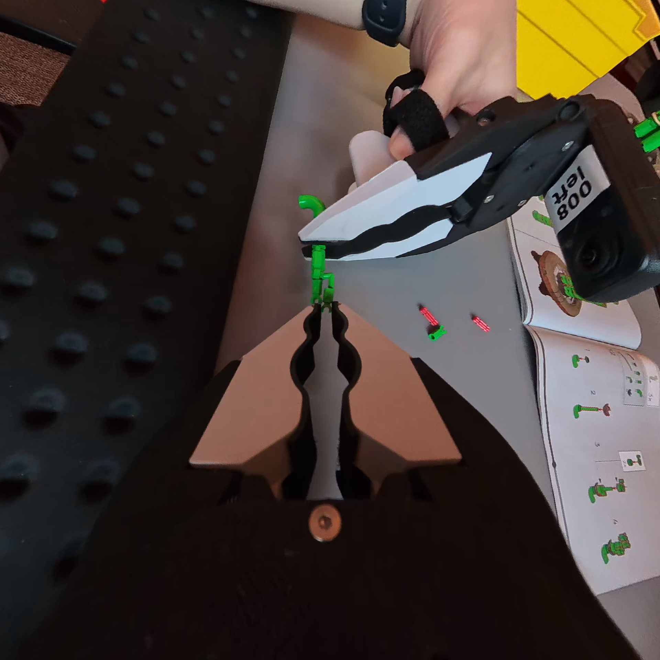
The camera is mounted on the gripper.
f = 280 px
How far away from the viewer does the black studded mat seen at 124,214 sit (m)? Round it. about 0.12 m
what is distance of the yellow box seen at 571,39 to the camera
(in m) Round it. about 0.31 m
Estimate depth: the grey table seen at 446,271. (in m) Round it. about 0.22 m
From this vantage point, how far off is the surface at 105,450 (m)? Round it. about 0.10 m
Next: the surface at 235,425 or the open instruction booklet seen at 589,446, which is closer to the camera? the surface at 235,425
